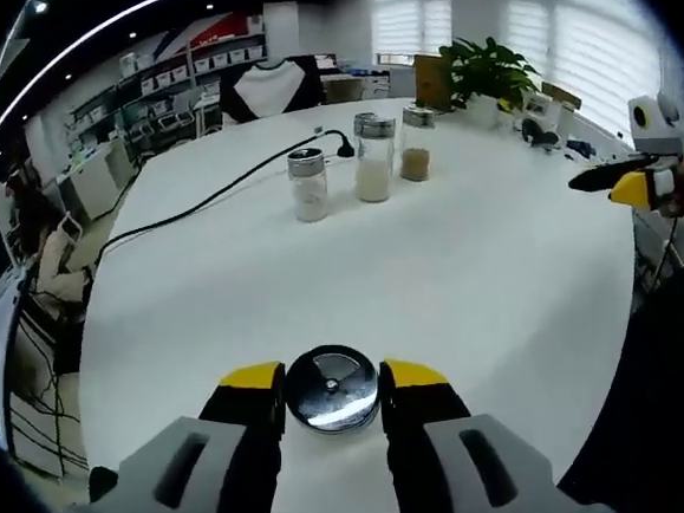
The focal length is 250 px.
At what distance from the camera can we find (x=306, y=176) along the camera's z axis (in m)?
0.28

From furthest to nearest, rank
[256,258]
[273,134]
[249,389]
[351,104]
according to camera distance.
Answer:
[351,104] → [273,134] → [256,258] → [249,389]

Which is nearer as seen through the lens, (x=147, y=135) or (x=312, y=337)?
(x=312, y=337)

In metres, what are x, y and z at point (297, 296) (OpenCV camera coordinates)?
(-0.044, 0.039, 0.241)

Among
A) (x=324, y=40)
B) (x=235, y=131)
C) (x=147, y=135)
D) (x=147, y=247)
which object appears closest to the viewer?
(x=147, y=247)

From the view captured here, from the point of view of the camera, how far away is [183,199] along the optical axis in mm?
406

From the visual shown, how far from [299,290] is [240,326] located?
0.228 feet

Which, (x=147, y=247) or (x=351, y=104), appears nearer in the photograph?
(x=147, y=247)

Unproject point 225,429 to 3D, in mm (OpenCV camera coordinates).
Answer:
(-34, 51, 54)

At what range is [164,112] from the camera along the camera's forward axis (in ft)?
10.01

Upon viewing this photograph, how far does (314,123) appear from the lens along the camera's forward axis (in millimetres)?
705

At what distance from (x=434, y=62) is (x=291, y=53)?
13.799 feet

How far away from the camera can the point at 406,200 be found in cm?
35.6

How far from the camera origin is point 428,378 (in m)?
0.08

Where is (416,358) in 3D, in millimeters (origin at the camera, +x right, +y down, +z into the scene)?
(62, 85, 188)

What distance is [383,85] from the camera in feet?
8.22

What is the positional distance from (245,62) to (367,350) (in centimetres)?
493.0

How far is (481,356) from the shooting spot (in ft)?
0.60

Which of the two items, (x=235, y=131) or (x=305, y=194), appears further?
(x=235, y=131)

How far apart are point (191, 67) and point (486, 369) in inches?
198.03

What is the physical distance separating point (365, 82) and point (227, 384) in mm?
3251

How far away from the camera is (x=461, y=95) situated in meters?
0.69

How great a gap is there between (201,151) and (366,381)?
770mm
